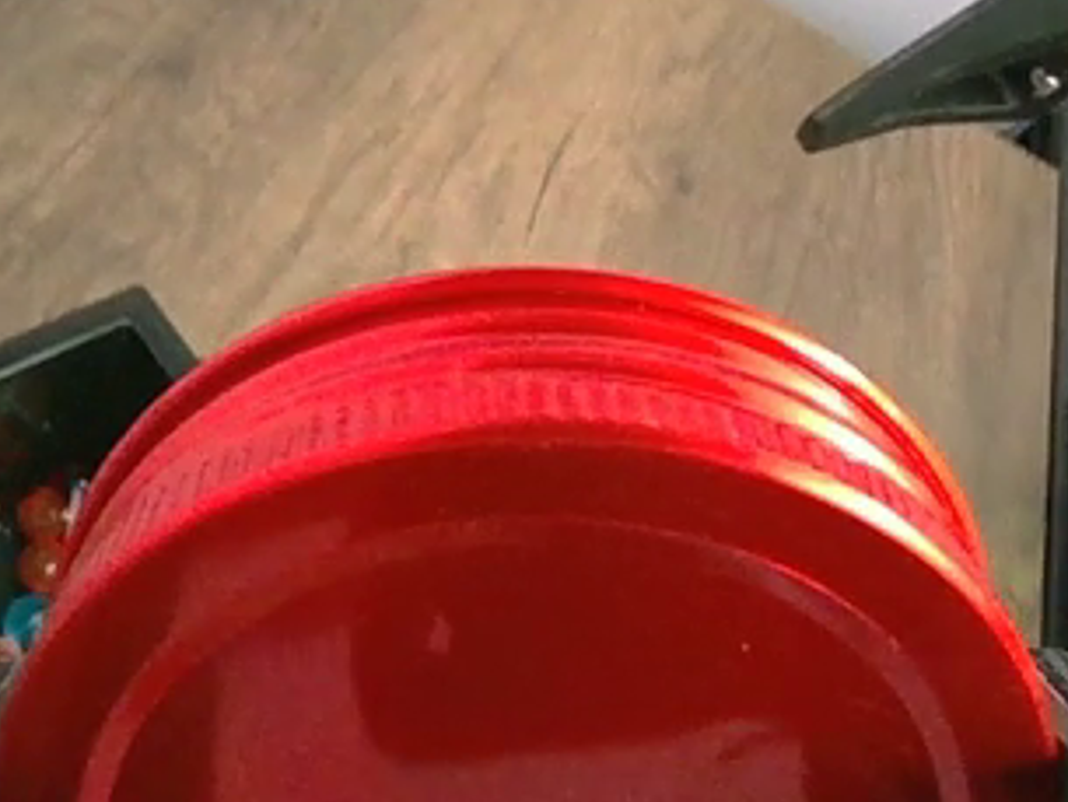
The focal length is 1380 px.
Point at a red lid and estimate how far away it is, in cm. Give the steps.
Location: (530, 681)
Endpoints: (22, 668), (1031, 668)
Apparent span = 1031 - 22 = 1009 px
Actual span ~ 5.6 cm
Distance = focal length * actual span / apparent span = 1380 * 5.6 / 1009 = 7.7 cm
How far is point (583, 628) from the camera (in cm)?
7.7
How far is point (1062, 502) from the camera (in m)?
0.583
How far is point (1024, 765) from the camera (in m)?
0.079
